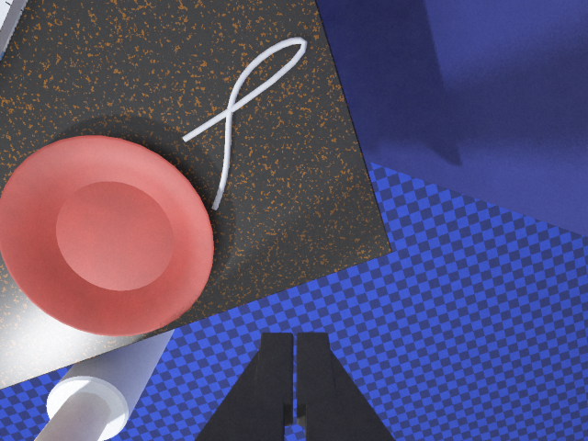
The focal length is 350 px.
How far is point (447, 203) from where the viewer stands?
1.340 m

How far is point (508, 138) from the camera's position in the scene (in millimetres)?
360

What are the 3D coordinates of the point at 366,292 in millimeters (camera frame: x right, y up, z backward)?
(294, -294, -1419)

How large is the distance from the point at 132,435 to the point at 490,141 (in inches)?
71.29

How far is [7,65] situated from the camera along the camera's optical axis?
0.319 m

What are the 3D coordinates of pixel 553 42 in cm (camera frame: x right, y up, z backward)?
(19.9, 13.6, -26.7)

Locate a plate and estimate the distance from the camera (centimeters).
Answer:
[105,235], 35.9 centimeters

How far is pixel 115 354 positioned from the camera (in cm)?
42.7

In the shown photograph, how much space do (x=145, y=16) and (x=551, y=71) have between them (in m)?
0.348

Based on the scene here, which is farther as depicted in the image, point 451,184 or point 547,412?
point 547,412

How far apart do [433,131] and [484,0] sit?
0.221 meters

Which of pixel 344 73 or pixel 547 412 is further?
pixel 547 412

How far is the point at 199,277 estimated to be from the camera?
359 mm

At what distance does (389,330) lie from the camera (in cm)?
146.8

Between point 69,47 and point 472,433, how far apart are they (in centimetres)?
202.8

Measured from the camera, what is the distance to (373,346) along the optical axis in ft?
4.871

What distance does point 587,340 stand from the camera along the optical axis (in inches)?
60.02

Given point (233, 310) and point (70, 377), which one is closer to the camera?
point (70, 377)
